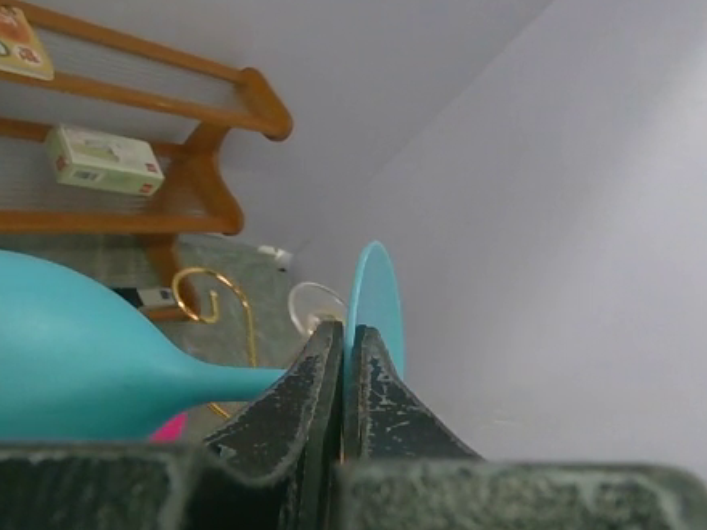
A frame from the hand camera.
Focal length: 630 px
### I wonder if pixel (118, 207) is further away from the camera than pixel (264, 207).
No

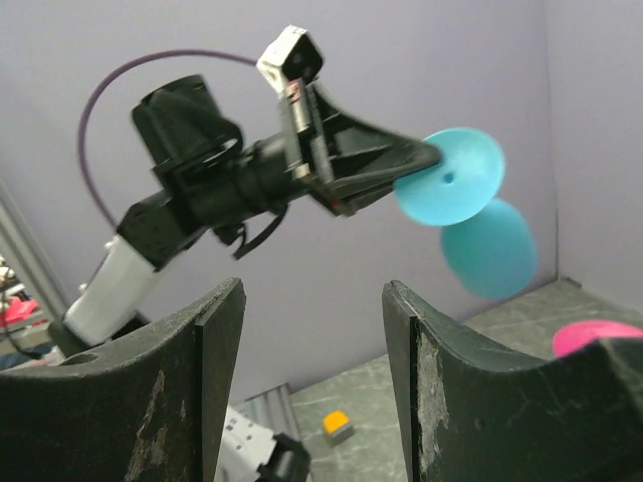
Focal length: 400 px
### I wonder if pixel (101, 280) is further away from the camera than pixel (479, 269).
Yes

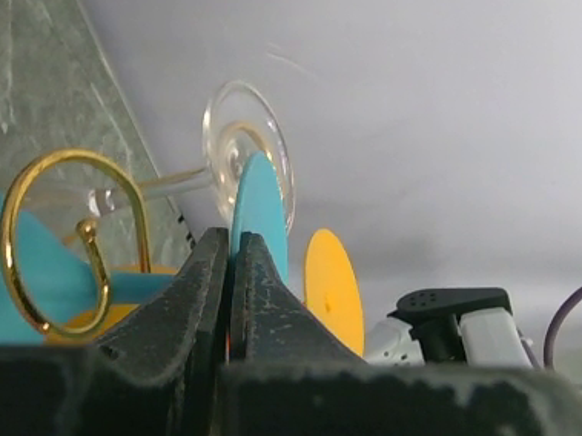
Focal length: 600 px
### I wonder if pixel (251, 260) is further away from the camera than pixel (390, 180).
No

